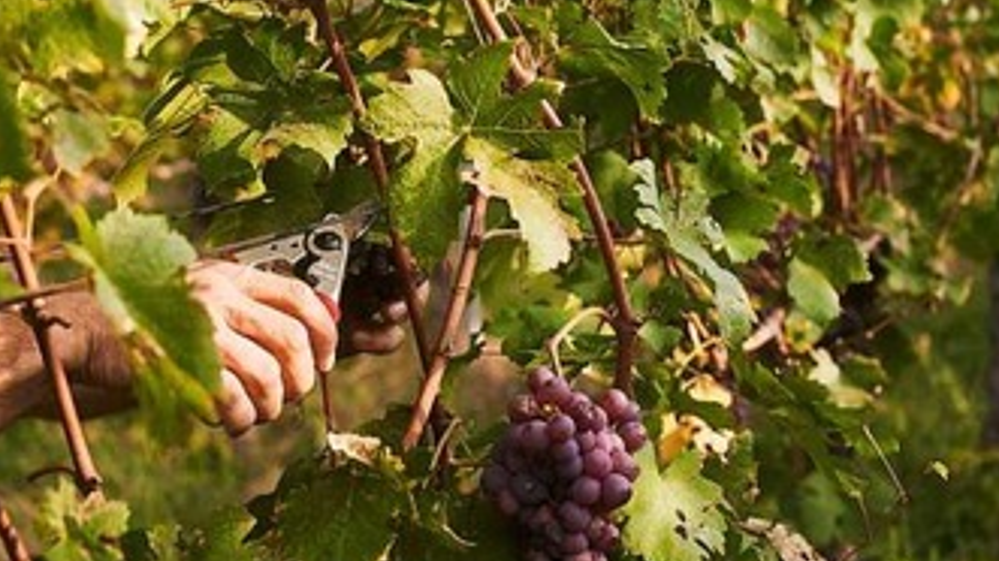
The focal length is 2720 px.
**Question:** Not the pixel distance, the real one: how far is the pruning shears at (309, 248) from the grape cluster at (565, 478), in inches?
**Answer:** ~7.7in

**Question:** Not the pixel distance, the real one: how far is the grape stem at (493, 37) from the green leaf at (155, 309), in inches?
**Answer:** ~17.6in

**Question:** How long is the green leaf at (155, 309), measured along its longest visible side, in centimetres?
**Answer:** Roughly 9.4cm at its longest.

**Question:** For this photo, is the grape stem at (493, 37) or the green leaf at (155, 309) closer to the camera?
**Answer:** Going with the green leaf.

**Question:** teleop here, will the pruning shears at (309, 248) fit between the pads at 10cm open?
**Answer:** yes

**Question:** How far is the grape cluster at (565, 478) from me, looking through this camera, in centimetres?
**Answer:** Roughly 154.0cm from the viewpoint.

